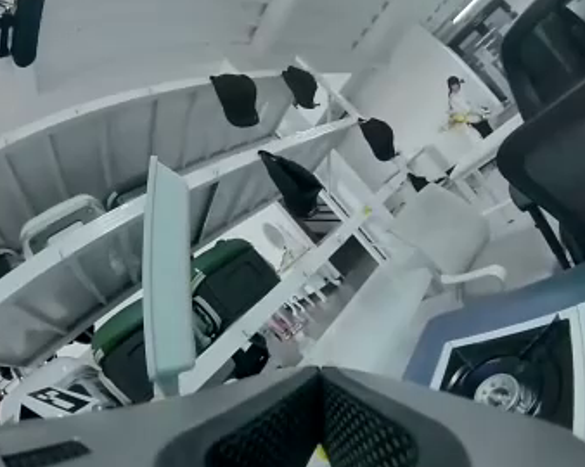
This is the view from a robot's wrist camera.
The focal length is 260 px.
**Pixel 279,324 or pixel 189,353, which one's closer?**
pixel 189,353

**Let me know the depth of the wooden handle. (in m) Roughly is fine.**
no wooden handle visible

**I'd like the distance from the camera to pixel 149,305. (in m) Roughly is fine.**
0.2 meters

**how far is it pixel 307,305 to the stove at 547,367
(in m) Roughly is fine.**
3.9 meters

